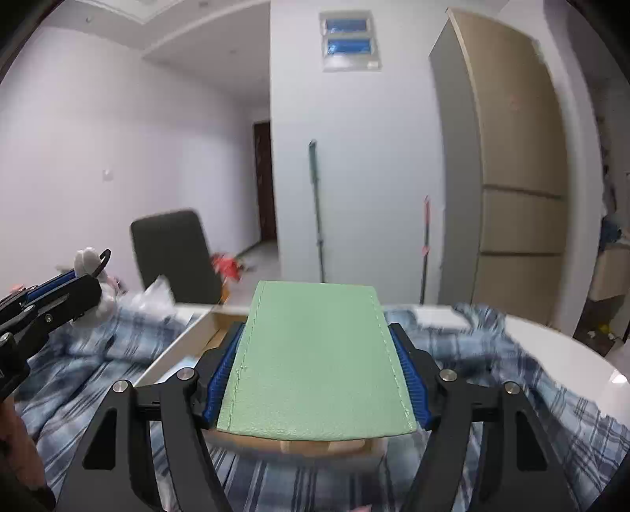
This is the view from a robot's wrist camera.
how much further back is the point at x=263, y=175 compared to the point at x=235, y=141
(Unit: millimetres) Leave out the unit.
706

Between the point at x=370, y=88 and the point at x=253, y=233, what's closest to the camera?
point at x=370, y=88

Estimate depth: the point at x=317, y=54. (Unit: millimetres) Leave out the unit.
1020

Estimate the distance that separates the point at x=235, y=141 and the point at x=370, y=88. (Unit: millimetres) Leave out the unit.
2761

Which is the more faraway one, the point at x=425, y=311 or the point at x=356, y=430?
point at x=425, y=311

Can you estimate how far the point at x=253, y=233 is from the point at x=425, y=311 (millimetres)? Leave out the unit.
3859

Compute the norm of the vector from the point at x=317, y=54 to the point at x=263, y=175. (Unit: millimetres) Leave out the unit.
3032

